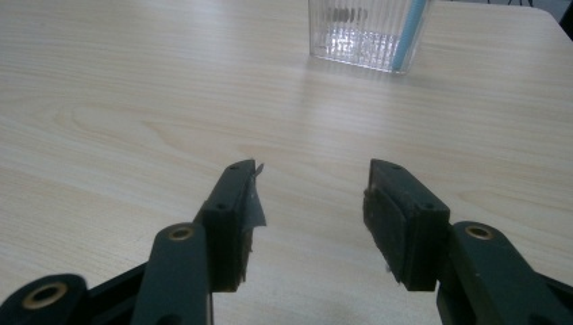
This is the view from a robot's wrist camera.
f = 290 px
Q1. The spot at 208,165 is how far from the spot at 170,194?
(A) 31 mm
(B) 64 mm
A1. A

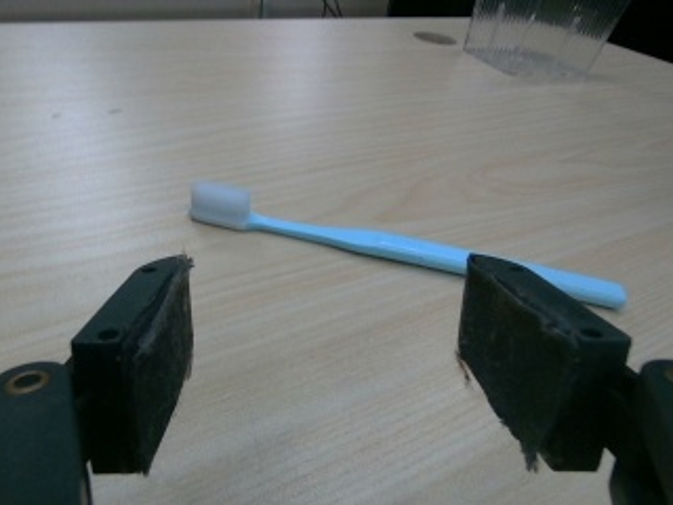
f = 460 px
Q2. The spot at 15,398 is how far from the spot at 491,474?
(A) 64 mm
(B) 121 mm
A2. B

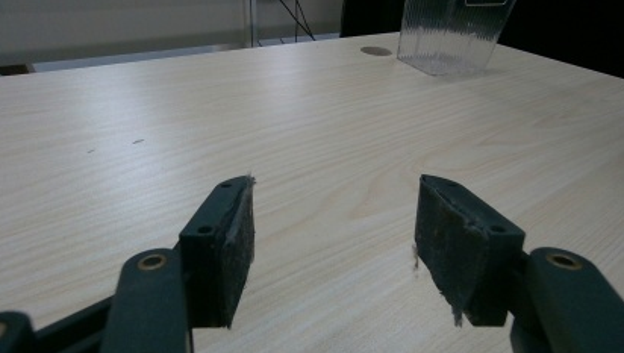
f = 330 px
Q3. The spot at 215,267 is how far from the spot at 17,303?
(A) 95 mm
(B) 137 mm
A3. B

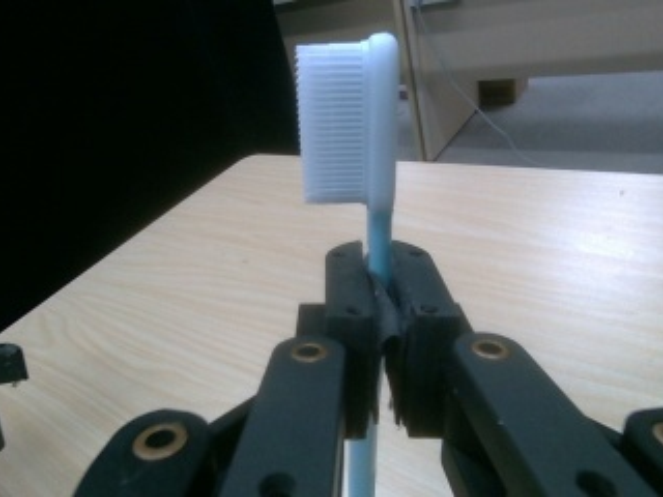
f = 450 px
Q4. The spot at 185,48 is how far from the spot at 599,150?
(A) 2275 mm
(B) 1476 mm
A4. B

